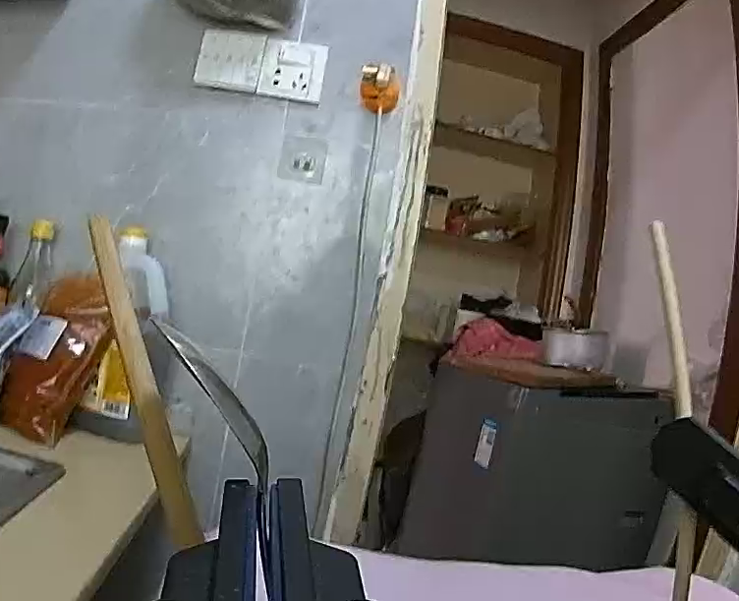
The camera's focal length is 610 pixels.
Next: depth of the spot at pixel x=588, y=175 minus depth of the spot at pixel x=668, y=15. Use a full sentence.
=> Seen from the camera, the spot at pixel x=588, y=175 lies further off than the spot at pixel x=668, y=15 by about 1.7 ft.
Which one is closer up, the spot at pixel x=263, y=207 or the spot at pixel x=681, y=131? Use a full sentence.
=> Depth-wise, of the spot at pixel x=263, y=207 and the spot at pixel x=681, y=131, the nearer is the spot at pixel x=263, y=207.
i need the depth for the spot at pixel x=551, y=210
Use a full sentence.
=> Seen from the camera, the spot at pixel x=551, y=210 lies at a depth of 7.0 ft.
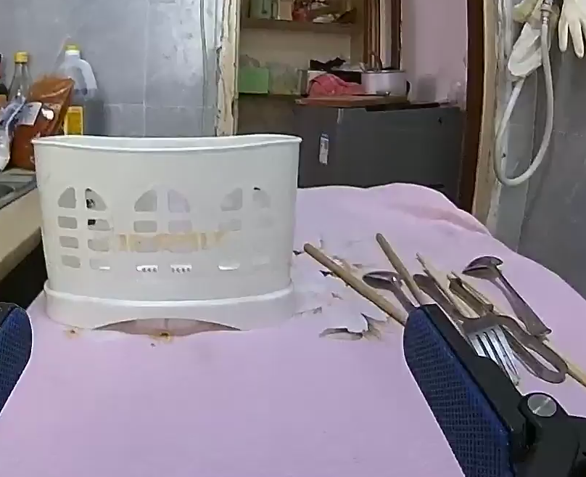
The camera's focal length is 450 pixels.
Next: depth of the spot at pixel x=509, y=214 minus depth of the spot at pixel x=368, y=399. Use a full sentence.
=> Seen from the camera, the spot at pixel x=509, y=214 lies further off than the spot at pixel x=368, y=399 by about 2.9 ft.
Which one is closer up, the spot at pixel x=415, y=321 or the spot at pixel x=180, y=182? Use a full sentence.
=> Depth-wise, of the spot at pixel x=415, y=321 and the spot at pixel x=180, y=182, the nearer is the spot at pixel x=415, y=321.
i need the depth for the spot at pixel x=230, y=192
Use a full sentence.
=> Seen from the camera, the spot at pixel x=230, y=192 lies at a depth of 0.9 ft.
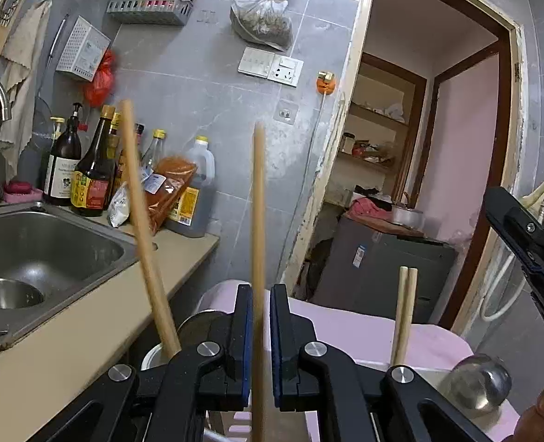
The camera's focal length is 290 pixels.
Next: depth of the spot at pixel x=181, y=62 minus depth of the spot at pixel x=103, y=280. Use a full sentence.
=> Seen from the camera, the spot at pixel x=181, y=62 lies further off than the spot at pixel x=103, y=280 by about 1.2 ft.
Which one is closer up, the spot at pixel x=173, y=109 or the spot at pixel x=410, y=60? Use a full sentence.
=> Depth-wise, of the spot at pixel x=173, y=109 and the spot at pixel x=410, y=60, the nearer is the spot at pixel x=173, y=109.
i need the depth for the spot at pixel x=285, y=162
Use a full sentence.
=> Seen from the camera, the spot at pixel x=285, y=162 lies at a depth of 2.5 ft.
